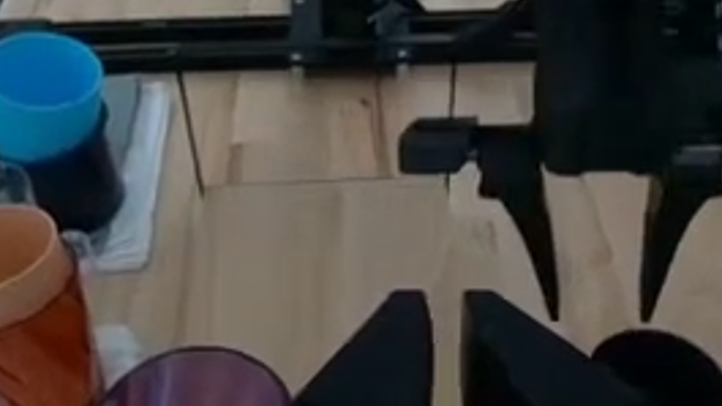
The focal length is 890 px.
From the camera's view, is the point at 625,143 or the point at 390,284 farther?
the point at 390,284

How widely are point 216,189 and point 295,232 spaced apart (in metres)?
0.084

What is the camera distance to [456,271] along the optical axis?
0.659 meters

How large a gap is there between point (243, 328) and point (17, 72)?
263mm

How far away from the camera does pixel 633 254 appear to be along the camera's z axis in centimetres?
72.0

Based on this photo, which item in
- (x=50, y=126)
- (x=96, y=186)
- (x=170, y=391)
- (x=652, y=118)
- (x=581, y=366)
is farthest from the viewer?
(x=96, y=186)

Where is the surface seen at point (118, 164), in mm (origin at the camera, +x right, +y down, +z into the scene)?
(-219, -35, 801)

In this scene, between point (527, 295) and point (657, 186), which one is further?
point (527, 295)

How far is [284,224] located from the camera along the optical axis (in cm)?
69.6

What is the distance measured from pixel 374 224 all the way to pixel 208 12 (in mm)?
413

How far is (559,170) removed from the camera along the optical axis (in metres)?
0.353

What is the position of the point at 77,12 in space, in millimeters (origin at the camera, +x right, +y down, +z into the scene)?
(-318, -214, 992)

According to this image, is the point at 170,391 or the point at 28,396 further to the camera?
the point at 28,396

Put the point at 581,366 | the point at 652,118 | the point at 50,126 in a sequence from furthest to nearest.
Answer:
1. the point at 50,126
2. the point at 652,118
3. the point at 581,366

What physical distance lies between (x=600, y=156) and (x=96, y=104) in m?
0.443

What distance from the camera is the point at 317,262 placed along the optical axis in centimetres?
66.7

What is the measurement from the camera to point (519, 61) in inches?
35.91

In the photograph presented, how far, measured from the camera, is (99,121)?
683 millimetres

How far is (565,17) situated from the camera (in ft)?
1.191

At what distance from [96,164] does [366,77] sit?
1.003 feet

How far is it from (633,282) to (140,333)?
386 mm

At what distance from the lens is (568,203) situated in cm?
76.6

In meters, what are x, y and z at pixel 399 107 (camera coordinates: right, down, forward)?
(0.037, -0.093, 0.863)
